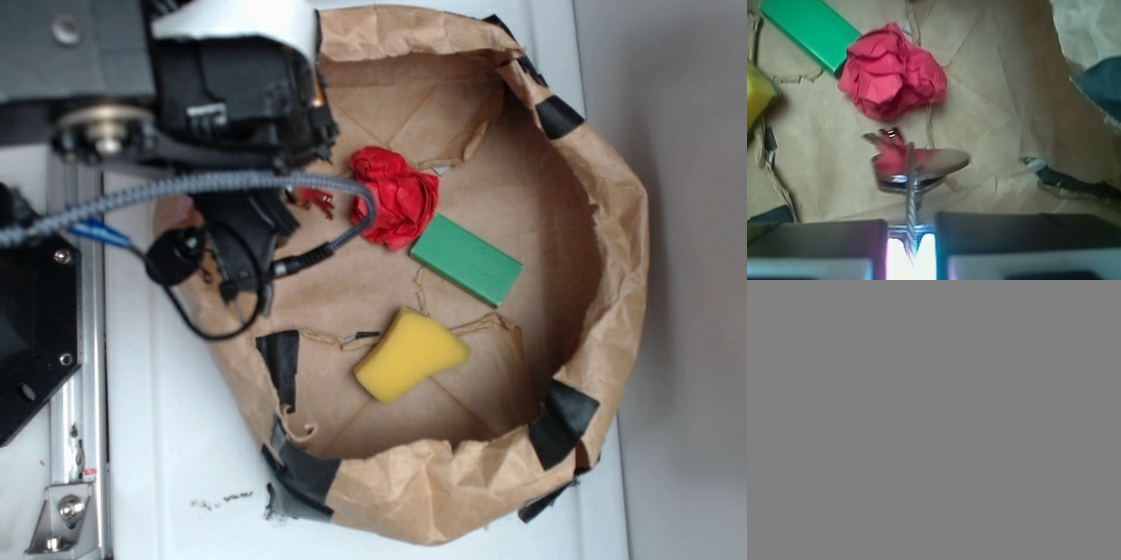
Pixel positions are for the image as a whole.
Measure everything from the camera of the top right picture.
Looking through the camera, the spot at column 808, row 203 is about 17cm away.
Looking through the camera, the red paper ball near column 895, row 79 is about 14cm away.
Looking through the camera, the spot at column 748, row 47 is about 17cm away.
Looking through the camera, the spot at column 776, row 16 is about 16cm away.
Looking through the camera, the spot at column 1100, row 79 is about 10cm away.
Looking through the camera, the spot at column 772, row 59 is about 17cm away.
